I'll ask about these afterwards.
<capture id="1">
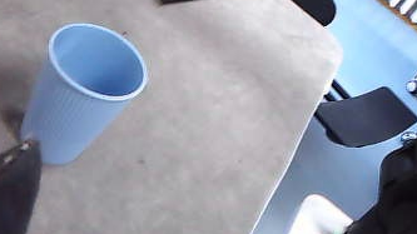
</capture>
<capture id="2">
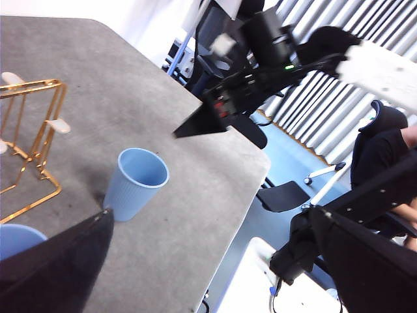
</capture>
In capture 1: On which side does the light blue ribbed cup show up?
Left

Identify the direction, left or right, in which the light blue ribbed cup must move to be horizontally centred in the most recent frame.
Right

